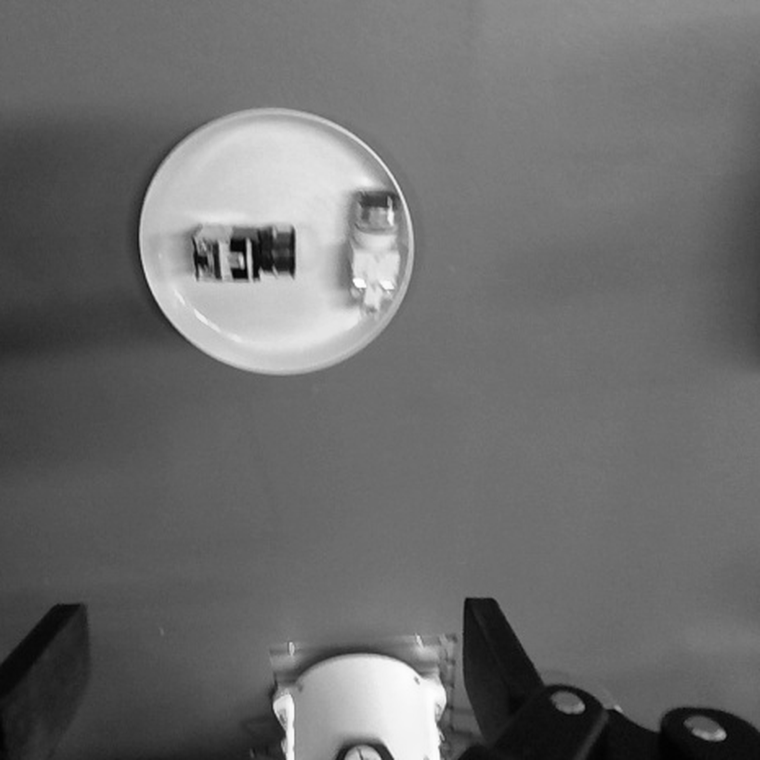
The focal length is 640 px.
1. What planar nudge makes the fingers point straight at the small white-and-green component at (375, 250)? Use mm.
Right 45 mm / up 121 mm.
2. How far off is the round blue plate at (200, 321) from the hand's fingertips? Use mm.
Approx. 330 mm.
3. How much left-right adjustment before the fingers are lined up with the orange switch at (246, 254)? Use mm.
Left 39 mm.
